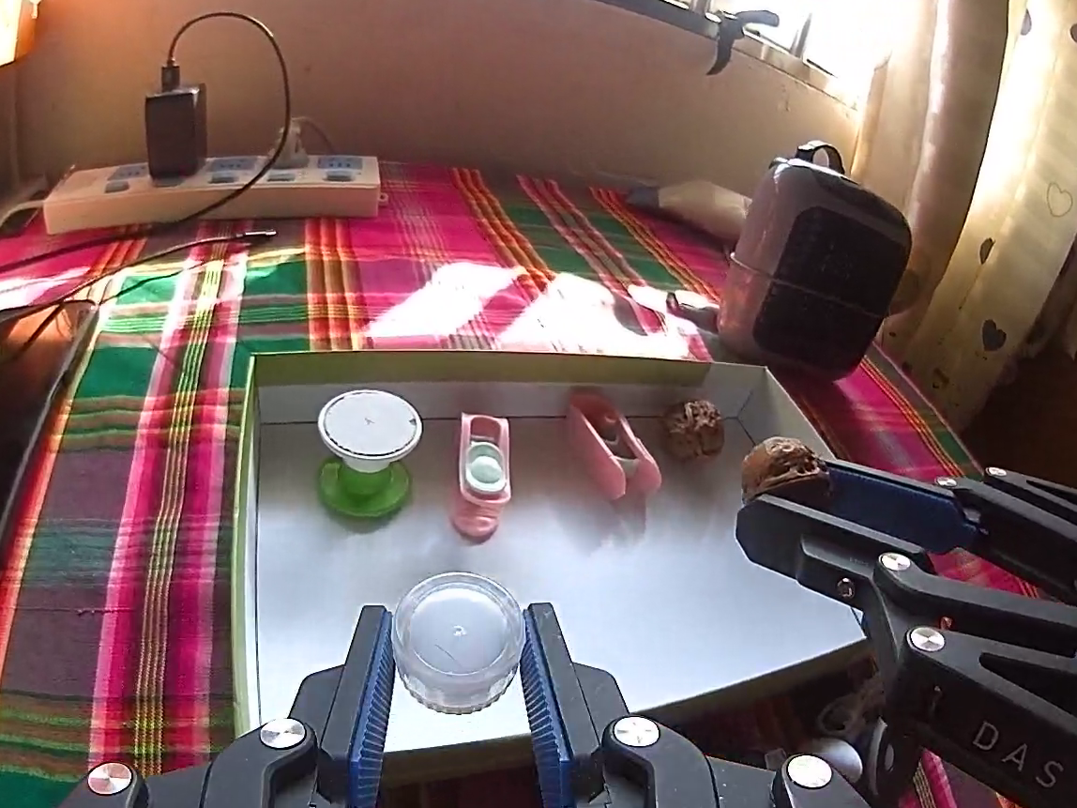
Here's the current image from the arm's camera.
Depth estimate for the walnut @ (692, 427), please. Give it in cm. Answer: 22.9 cm.
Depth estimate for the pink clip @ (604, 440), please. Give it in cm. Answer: 23.2 cm.
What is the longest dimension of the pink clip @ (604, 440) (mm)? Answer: 50 mm.
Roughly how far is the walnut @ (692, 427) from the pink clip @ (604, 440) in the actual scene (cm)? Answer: 3.9 cm.
